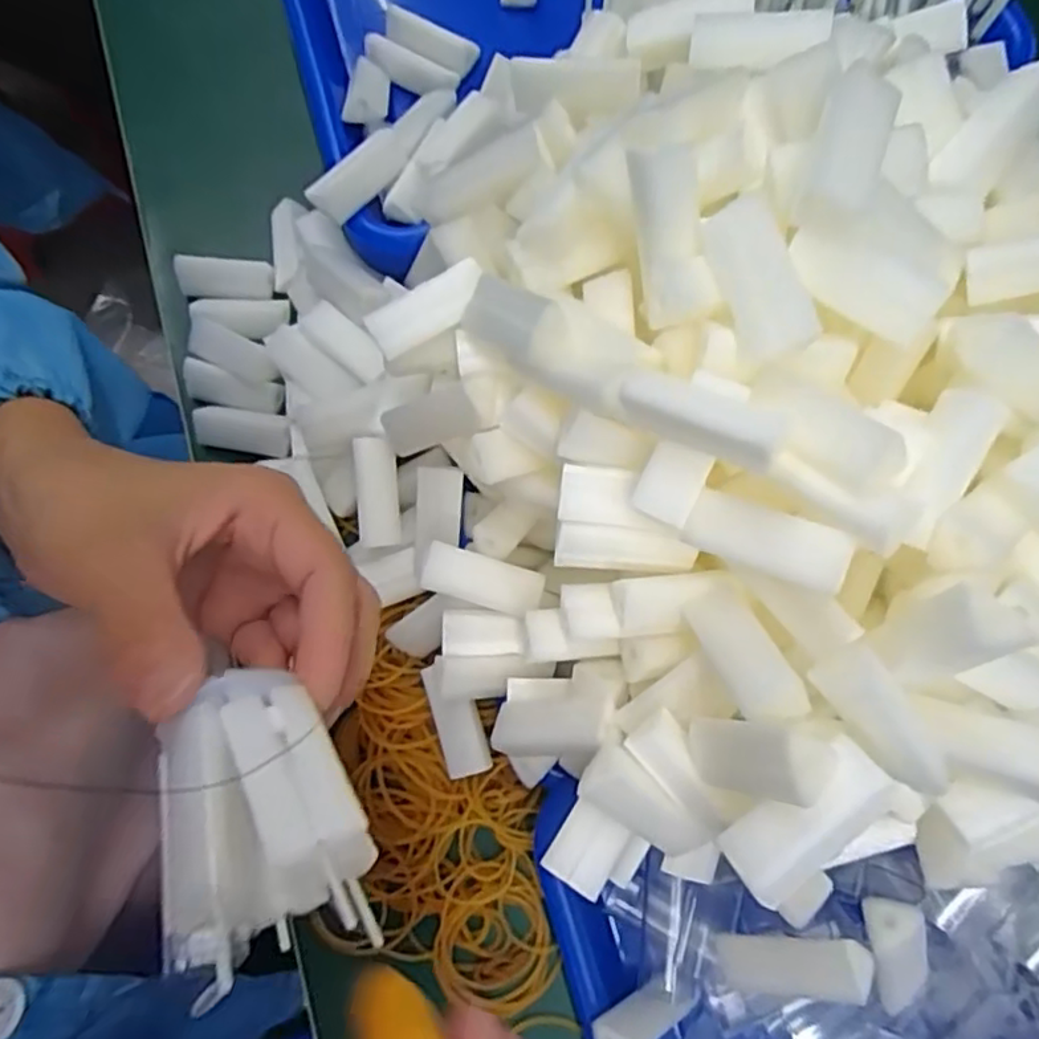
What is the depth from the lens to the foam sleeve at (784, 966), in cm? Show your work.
Edge pixels: (716, 958), (874, 975)
True span parallel to the image plane ≈ 5.1 cm
Apparent span = √((874 − 716)² + (975 − 958)²) = 159 px
Focal length ≈ 760 px
Depth = focal length × true span / apparent span = 760 × 5.1 / 159 = 24.4 cm
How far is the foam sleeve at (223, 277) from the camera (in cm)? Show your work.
Edge pixels: (175, 275), (273, 282)
True span parallel to the image plane ≈ 4.9 cm
Apparent span = √((273 − 175)² + (282 − 275)²) = 98 px
Depth = focal length × true span / apparent span = 760 × 4.9 / 98 = 38.0 cm
